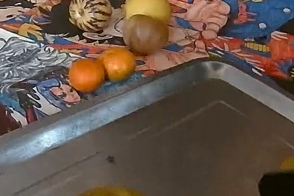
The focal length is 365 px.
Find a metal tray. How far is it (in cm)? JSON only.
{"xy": [205, 84], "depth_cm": 35.3}
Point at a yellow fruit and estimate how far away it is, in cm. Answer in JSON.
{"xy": [147, 5], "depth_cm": 42.4}
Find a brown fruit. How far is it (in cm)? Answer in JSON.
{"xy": [146, 34], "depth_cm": 38.4}
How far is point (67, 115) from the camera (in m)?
0.283
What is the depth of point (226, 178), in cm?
25.8
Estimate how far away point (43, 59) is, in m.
0.382
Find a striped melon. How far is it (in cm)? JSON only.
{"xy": [90, 9], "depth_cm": 41.8}
